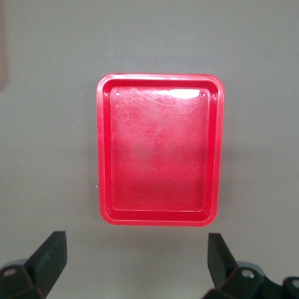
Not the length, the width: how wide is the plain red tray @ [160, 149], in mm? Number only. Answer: 266
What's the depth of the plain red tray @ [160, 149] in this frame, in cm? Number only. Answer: 54.5
